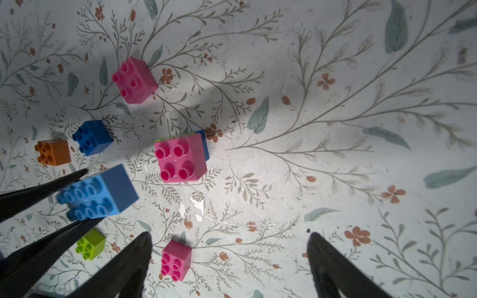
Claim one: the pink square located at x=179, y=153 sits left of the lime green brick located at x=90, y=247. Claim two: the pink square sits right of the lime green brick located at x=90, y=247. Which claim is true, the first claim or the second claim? the second claim
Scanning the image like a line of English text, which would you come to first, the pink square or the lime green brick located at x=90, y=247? the lime green brick
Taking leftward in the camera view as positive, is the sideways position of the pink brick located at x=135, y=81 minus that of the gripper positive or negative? positive
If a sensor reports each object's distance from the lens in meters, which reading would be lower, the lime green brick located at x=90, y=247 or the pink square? the pink square
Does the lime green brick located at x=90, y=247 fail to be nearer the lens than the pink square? yes
